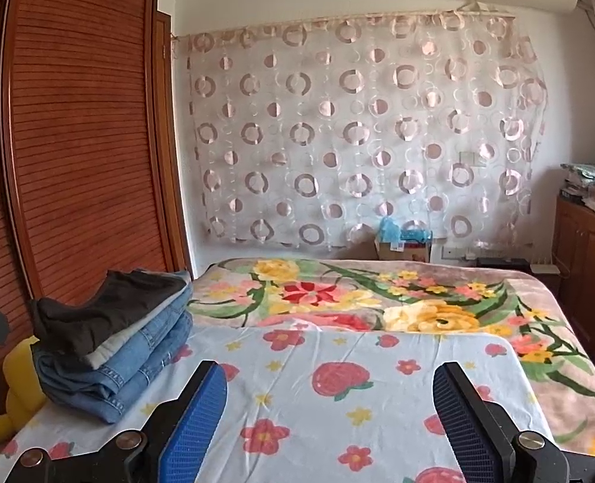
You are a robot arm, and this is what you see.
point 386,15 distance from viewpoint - 5.8ft
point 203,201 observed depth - 7.9ft
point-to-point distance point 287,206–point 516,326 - 5.0ft
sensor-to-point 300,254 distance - 7.6ft
